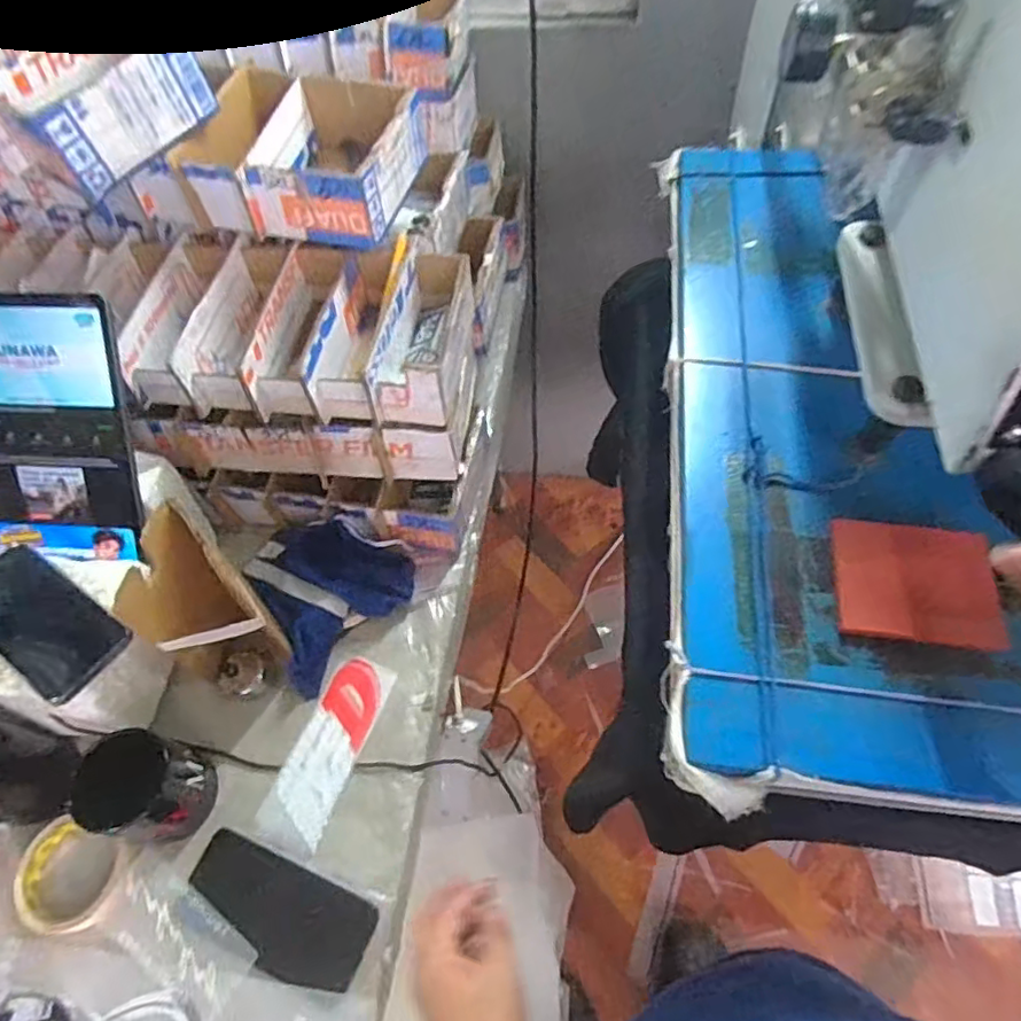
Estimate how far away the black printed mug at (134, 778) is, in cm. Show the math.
Edges: (71, 787), (218, 787)
Physical size ≈ 12.6 cm
Size in the image = 218 - 71 = 147 px
Focal length ≈ 660 px
Depth = focal length × physical size / size in the image = 660 × 12.6 / 147 = 56.6 cm
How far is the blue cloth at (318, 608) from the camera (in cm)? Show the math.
Edges: (412, 559), (290, 683)
Physical size ≈ 18.2 cm
Size in the image = √((412 - 290)² + (683 - 559)²) = 174 px
Depth = focal length × physical size / size in the image = 660 × 18.2 / 174 = 69.0 cm
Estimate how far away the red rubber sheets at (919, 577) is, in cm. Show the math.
Edges: (834, 578), (1000, 596)
Physical size ≈ 10.3 cm
Size in the image = √((1000 - 834)² + (596 - 578)²) = 167 px
Depth = focal length × physical size / size in the image = 660 × 10.3 / 167 = 40.7 cm
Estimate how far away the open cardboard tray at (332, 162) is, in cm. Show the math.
Edges: (241, 163), (424, 162)
Physical size ≈ 18.0 cm
Size in the image = √((424 - 241)² + (163 - 162)²) = 183 px
Depth = focal length × physical size / size in the image = 660 × 18.0 / 183 = 64.9 cm
